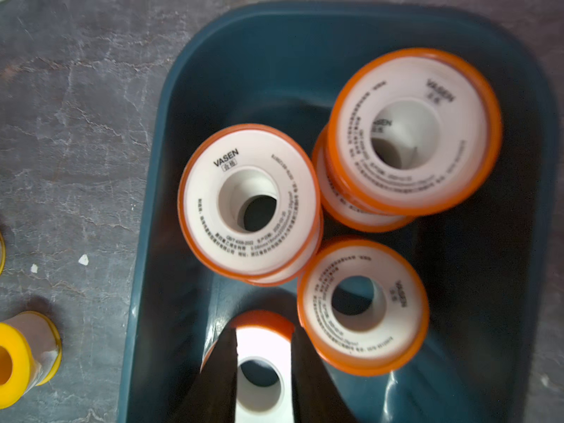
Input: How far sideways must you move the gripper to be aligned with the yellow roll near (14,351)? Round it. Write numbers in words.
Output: left eighteen centimetres
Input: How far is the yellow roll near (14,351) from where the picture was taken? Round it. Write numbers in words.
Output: seventeen centimetres
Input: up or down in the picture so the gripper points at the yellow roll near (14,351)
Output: down
